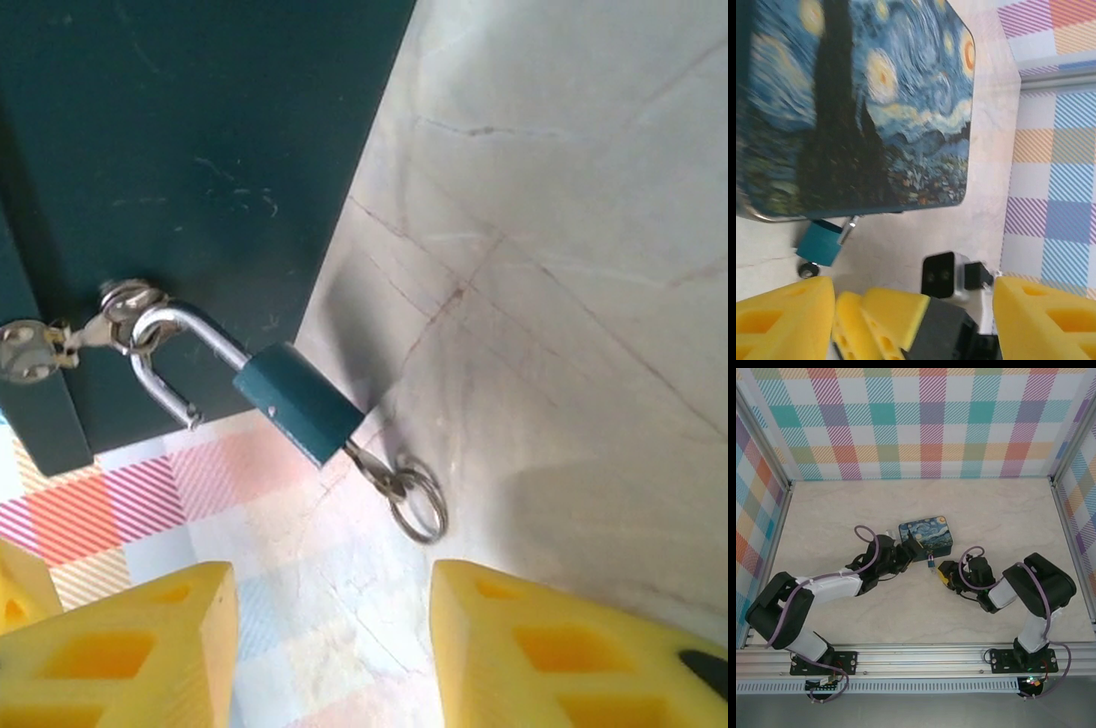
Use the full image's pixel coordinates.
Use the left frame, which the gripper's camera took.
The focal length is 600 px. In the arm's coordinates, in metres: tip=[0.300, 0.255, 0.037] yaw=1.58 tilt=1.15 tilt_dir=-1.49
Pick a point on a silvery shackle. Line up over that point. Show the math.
Silvery shackle: pixel (210, 332)
Where the gripper would land: (480, 534)
Offset right in the picture ≈ -0.050 m
Offset up in the picture ≈ 0.022 m
Picture right, in the arm's axes = (cos(yaw), sin(yaw)) = (cos(1.58), sin(1.58)) = (-0.009, 1.000)
Picture up, in the arm's axes = (-sin(yaw), cos(yaw)) = (-1.000, -0.009)
Move = offset right × picture right + offset up × picture up = -0.050 × (-0.009, 1.000) + 0.022 × (-1.000, -0.009) = (-0.022, -0.050) m
Goal = tip + move = (0.300, 0.255) + (-0.022, -0.050) = (0.278, 0.205) m
Distance to move = √((-0.022)² + (-0.050)²) = 0.055 m
Lined up before the move (within 0.02 m)? 0.055 ≥ 0.02, so no
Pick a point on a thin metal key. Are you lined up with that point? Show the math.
Thin metal key: pixel (369, 455)
Where the gripper would land: (480, 534)
Offset right in the picture ≈ -0.036 m
Offset up in the picture ≈ -0.009 m (as if seen from straight overhead; perspective puts the point's pixel above the landing spot)
Picture right, in the arm's axes = (cos(yaw), sin(yaw)) = (cos(1.58), sin(1.58)) = (-0.009, 1.000)
Picture up, in the arm's axes = (-sin(yaw), cos(yaw)) = (-1.000, -0.009)
Move = offset right × picture right + offset up × picture up = -0.036 × (-0.009, 1.000) + (-0.009) × (-1.000, -0.009) = (0.009, -0.036) m
Goal = tip + move = (0.300, 0.255) + (0.009, -0.036) = (0.309, 0.219) m
Distance to move = √(0.009² + (-0.036)²) = 0.037 m
Lined up (within 0.02 m)? 0.037 ≥ 0.02, so no
